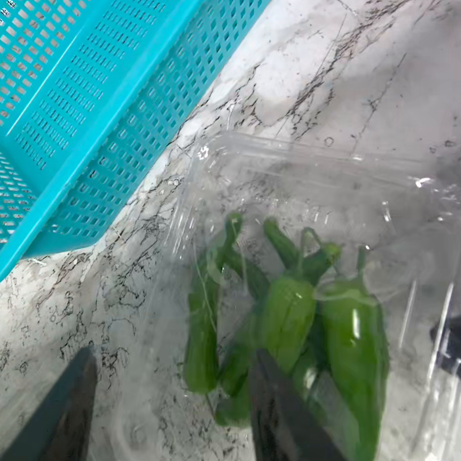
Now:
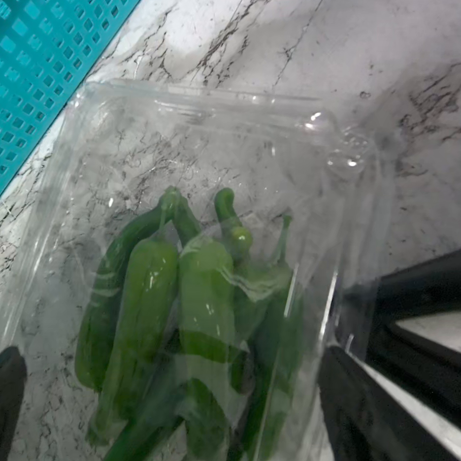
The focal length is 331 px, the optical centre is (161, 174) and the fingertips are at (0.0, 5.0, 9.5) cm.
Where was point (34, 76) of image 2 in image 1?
[152, 127]
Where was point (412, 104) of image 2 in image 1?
out of view
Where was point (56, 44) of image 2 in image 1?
[170, 100]
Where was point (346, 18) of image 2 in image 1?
[428, 74]
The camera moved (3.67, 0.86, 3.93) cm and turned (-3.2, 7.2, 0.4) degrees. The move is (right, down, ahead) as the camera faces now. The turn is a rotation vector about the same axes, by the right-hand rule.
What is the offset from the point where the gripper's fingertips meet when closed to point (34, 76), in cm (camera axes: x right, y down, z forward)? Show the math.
Same point in image 1: (152, 127)
Lens distortion: small
With the camera's turn undone = (152, 127) rotated by (3.2, -7.2, -0.4) degrees = (109, 108)
Shift in x = 109 - 34 = 75 px
Pixels from centre = 109 - 161 = -52 px
Depth = (focal length * move right - pixels from centre * move ahead) / shift = (331 * 3.67 - (-52) * 3.93) / 75 = (1214.77 - (-204.36)) / 75 = 1419.13 / 75 = 18.9 cm
Right of the camera: about -7.2 cm
Down from the camera: about -5.2 cm
From the fingertips = (right, down, depth) - fingertips = (-7.2, -5.2, 18.9) - (0.0, 5.0, 9.5) = (-7.2, -10.2, 9.4) cm
Between the fingers? no
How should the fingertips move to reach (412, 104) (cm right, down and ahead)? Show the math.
Same point in image 1: out of view, so can't triangulate
Estimated depth: about 15.7 cm
Right of the camera: about 11.9 cm
Down from the camera: about -3.1 cm
From the fingertips = (right, down, depth) - fingertips = (11.9, -3.1, 15.7) - (0.0, 5.0, 9.5) = (11.9, -8.1, 6.2) cm
Between the fingers? no
